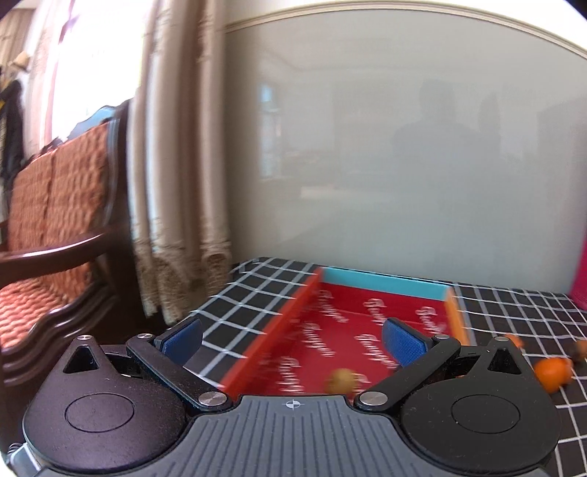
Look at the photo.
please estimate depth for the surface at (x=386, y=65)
~15.9 in
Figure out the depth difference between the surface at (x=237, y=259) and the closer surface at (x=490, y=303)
~11.5 in
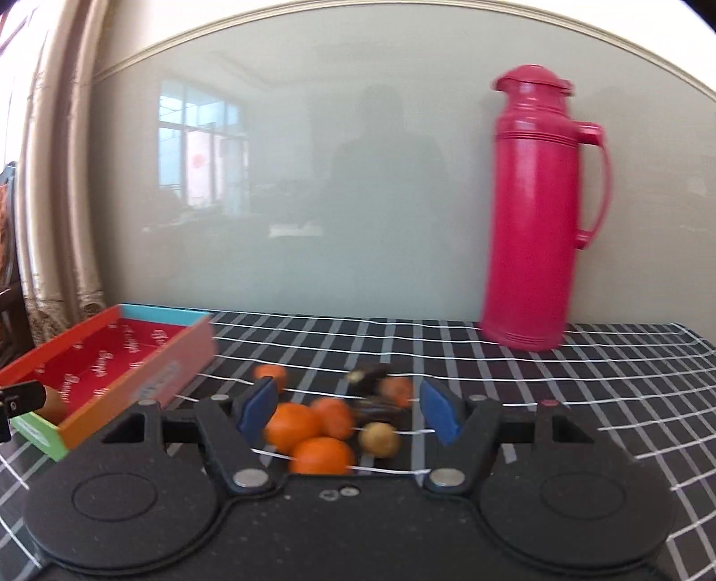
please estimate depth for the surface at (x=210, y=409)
~3.3 in
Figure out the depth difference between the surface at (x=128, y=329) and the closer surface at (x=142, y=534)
~14.3 in
